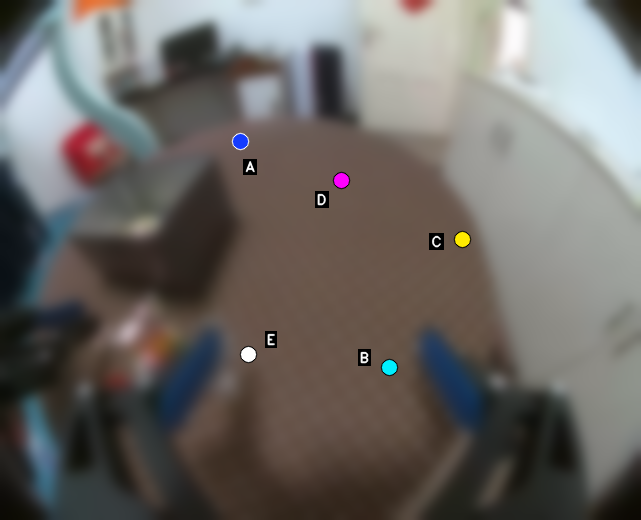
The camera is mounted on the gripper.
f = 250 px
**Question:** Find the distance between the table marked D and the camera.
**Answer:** Around 251 millimetres.

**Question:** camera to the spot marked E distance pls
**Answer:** 144 millimetres from the camera.

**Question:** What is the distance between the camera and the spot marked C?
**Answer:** 193 millimetres.

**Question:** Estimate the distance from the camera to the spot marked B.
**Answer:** The camera is 135 millimetres from the spot marked B.

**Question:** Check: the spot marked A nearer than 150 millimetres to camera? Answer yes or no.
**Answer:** no

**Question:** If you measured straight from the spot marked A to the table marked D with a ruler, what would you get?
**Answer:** About 199 millimetres, straight-line.

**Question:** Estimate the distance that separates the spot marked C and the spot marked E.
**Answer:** I'd say 194 millimetres.

